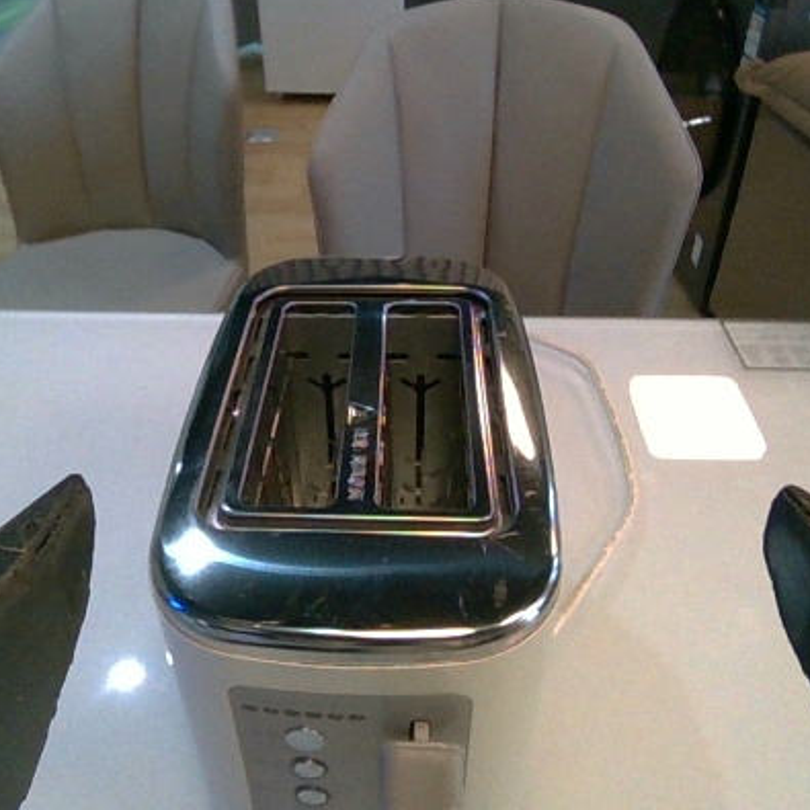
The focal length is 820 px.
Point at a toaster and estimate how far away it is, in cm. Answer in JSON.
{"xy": [357, 542], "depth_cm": 29.0}
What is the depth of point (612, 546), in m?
0.537
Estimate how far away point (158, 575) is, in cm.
29.1
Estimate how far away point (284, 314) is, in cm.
42.1
